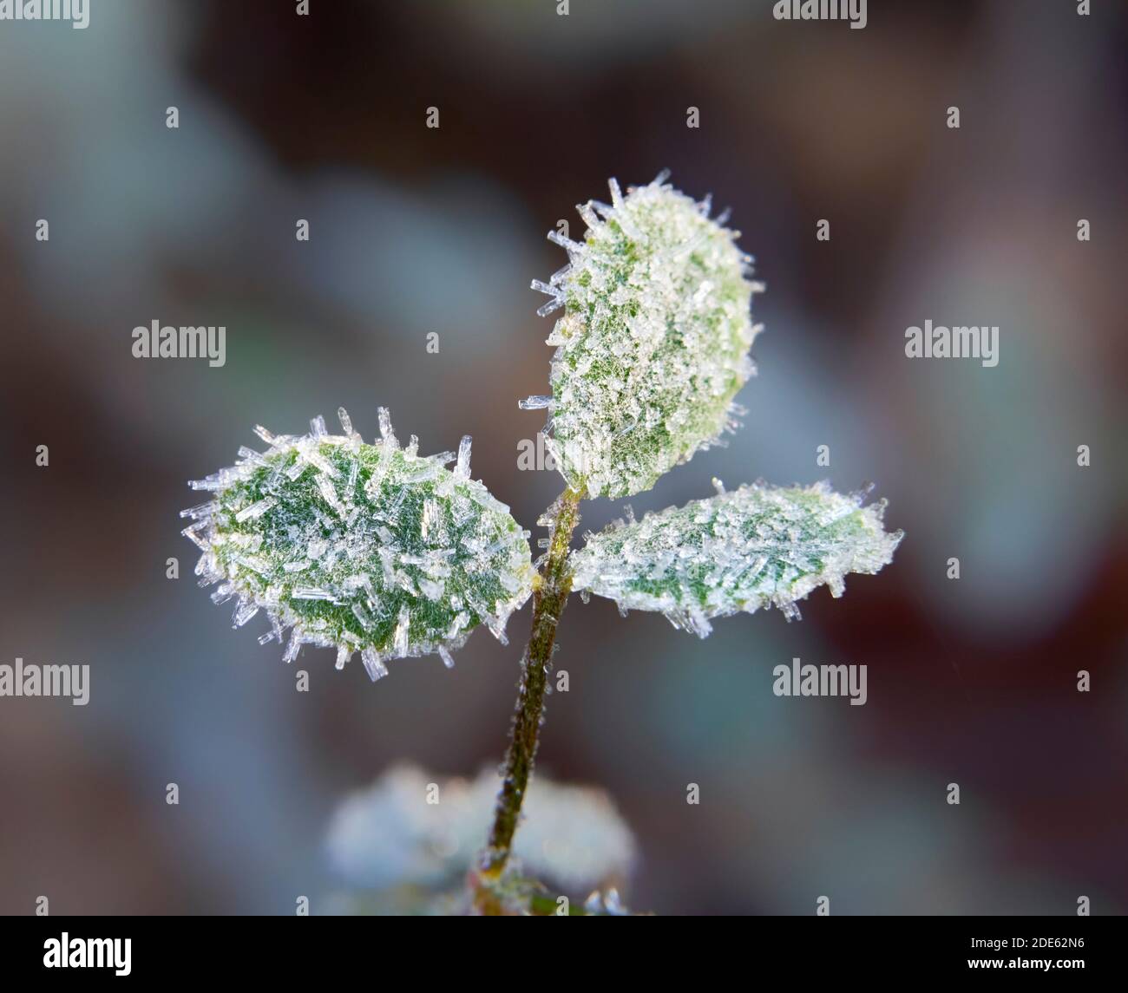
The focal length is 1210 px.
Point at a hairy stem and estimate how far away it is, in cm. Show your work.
Pixel: (534, 682)
Opposite edges: (493, 878), (571, 489)
Apparent span = sqrt((571 - 493)^2 + (878 - 489)^2) = 397 px
Physical span: about 1.4 cm
Distance from the camera = focal length * physical span / apparent span = 1210 * 1.4 / 397 = 4.3 cm
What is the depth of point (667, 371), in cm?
4.1
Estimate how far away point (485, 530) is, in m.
0.040
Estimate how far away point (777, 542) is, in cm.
4.0
